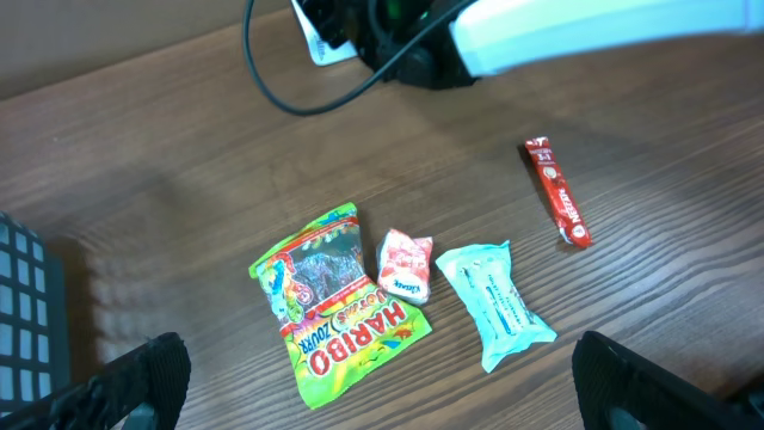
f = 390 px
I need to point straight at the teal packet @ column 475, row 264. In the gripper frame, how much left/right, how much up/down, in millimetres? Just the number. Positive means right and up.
(+96, -151)
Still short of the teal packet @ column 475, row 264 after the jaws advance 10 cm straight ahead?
yes
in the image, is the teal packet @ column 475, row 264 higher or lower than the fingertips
higher
